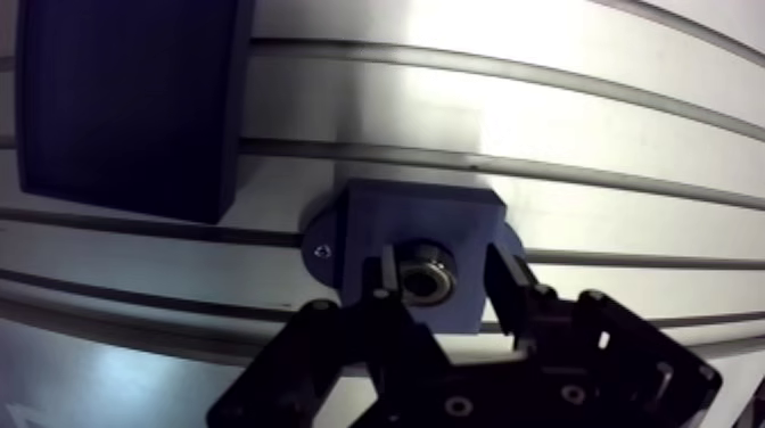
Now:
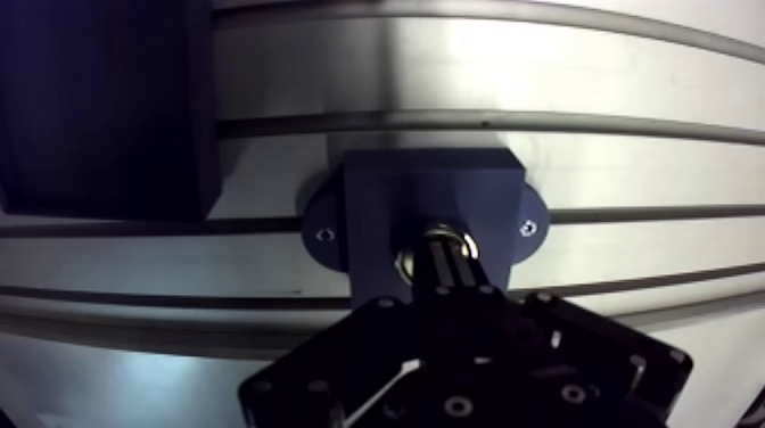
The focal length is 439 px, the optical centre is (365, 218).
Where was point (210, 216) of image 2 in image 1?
[220, 222]
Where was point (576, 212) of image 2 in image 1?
[548, 254]
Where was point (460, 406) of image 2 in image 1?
on the gripper
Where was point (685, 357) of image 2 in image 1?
on the gripper
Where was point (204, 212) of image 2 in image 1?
[219, 214]
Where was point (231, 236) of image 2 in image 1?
[234, 245]
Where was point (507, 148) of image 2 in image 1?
[491, 189]
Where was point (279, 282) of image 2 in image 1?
[272, 294]
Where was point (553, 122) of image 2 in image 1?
[534, 170]
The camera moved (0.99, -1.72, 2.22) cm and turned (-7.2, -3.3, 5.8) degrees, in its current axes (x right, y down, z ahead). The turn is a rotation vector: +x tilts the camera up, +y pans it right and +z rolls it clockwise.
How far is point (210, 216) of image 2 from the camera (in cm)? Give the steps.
Same point in image 1: (220, 222)
Lens distortion: too large to triangulate
Depth ~ 20.9 cm
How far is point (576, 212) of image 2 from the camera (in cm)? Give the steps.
Same point in image 1: (548, 254)
Lens distortion: too large to triangulate
Depth ~ 21.3 cm
